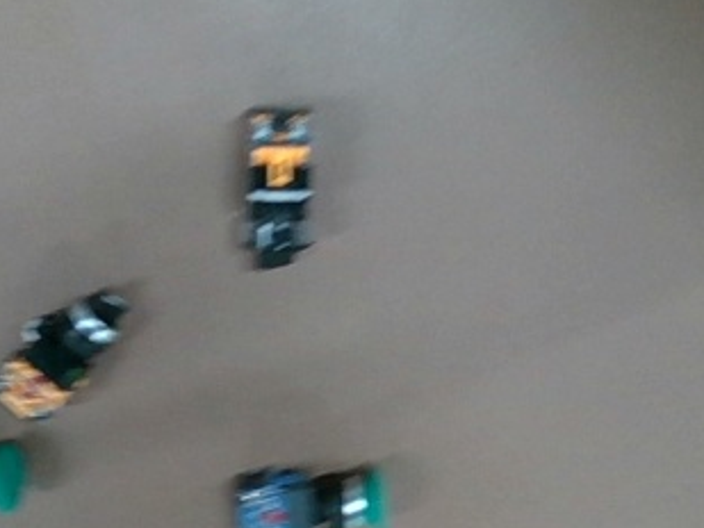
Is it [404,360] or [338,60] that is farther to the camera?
[404,360]

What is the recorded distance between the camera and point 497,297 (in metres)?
0.471

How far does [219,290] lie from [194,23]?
131 millimetres

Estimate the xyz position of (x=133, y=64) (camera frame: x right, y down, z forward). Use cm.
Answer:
(-10.6, -9.6, 42.8)

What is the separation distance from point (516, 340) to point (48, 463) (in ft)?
0.864

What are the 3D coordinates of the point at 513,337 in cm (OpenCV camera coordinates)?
(8.5, 4.0, 47.7)

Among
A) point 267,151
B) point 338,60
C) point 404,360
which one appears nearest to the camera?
point 267,151

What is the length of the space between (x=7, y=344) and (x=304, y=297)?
0.523 ft

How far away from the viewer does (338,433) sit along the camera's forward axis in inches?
18.88

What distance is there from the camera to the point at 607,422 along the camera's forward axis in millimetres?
493

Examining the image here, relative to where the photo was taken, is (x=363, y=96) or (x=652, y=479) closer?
(x=363, y=96)

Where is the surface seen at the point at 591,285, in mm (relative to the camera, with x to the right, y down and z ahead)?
(123, 12, 475)

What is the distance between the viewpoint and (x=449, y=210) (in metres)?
0.459

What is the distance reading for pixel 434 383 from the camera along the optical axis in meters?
0.479

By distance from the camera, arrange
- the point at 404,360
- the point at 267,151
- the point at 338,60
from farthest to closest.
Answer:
the point at 404,360
the point at 338,60
the point at 267,151

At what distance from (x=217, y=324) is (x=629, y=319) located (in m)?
0.217

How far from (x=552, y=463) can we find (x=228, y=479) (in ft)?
0.592

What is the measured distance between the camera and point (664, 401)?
494 mm

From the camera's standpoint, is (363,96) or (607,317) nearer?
(363,96)

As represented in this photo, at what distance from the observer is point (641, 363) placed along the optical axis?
19.18 inches

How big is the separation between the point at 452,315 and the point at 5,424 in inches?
9.79

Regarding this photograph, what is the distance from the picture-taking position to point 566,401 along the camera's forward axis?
1.603 feet

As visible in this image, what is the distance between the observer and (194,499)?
0.480 metres
